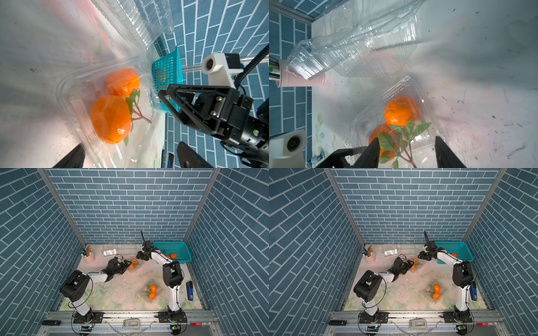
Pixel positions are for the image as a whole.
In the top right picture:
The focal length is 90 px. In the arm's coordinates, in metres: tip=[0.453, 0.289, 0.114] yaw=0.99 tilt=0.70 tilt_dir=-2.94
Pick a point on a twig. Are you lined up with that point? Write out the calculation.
Twig: at (410, 150)
Where the gripper would land, going straight down: (432, 116)
Gap right in the picture ≈ -0.043 m
Gap up in the picture ≈ -0.070 m
Picture right, in the arm's axes = (cos(yaw), sin(yaw)) = (cos(0.99), sin(0.99)) = (0.549, 0.836)
Picture up, in the arm's axes = (-sin(yaw), cos(yaw)) = (-0.836, 0.549)
Move = gap right × picture right + gap up × picture up = -0.043 × (0.549, 0.836) + (-0.070) × (-0.836, 0.549) = (0.035, -0.074) m
Target = tip + move = (0.453, 0.289) + (0.035, -0.074) = (0.488, 0.215) m
Distance to move = √(0.035² + (-0.074)²) = 0.082 m
Lined up (within 0.02 m)? 0.082 ≥ 0.02, so no
